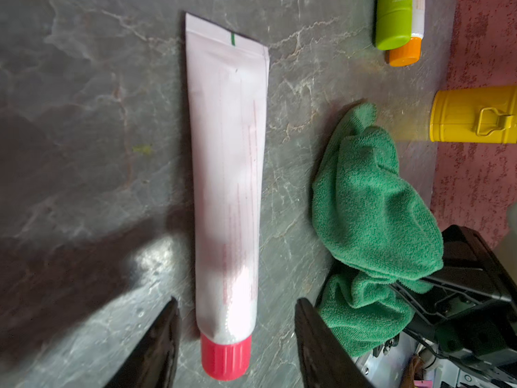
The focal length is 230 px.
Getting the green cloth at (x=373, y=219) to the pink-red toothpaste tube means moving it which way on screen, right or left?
left

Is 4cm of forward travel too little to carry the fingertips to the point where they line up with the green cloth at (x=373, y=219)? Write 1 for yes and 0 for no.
1

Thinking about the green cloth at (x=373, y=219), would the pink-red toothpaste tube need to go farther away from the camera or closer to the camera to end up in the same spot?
farther

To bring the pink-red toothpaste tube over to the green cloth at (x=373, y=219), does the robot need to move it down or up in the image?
down

